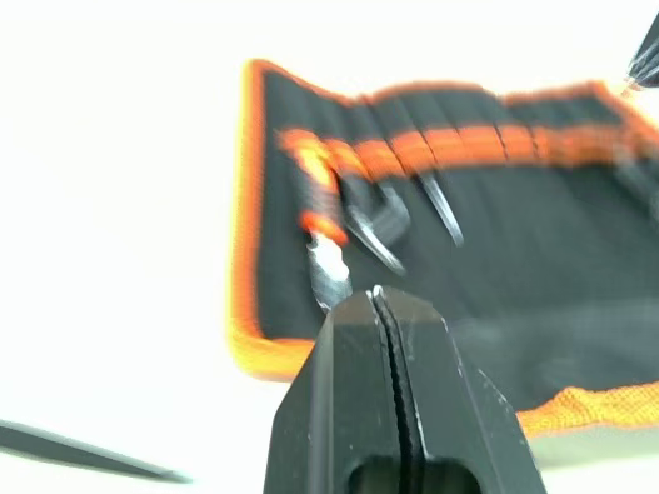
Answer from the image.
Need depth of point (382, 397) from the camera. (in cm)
Approximately 6.3 cm
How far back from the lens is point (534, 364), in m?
Approximately 0.135 m
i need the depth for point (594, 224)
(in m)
Approximately 0.181 m
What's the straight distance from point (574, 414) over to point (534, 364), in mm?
Approximately 18 mm
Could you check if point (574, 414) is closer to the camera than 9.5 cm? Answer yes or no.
No
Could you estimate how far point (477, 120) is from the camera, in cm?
Approximately 21.5 cm
